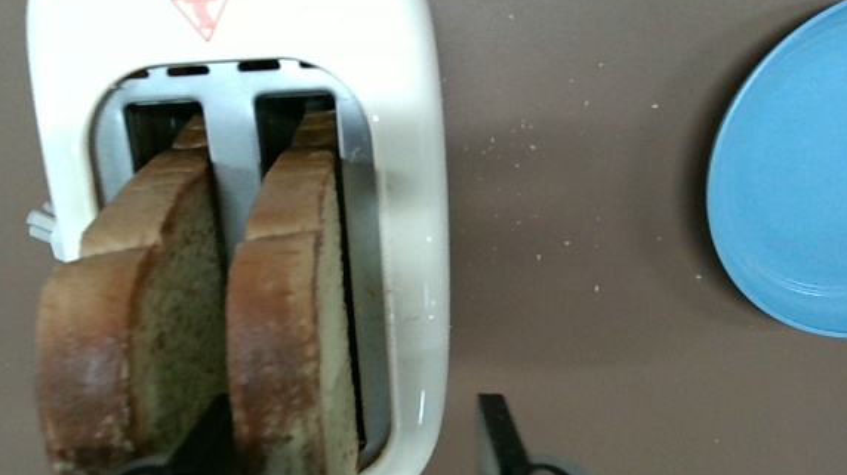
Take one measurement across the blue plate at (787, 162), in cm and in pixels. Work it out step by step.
True size ≈ 16.4 cm
Edge pixels: (786, 40), (786, 321)
Size in the image = 321 - 40 = 281 px
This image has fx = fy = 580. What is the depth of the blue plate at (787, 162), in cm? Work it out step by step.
Depth = focal length · true size / size in the image = 580 · 16.4 / 281 = 33.9 cm
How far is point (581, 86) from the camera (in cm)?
32.7
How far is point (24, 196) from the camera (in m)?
0.353
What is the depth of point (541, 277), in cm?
35.7
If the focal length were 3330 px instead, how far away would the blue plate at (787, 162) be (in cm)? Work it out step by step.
Depth = focal length · true size / size in the image = 3330 · 16.4 / 281 = 194.3 cm
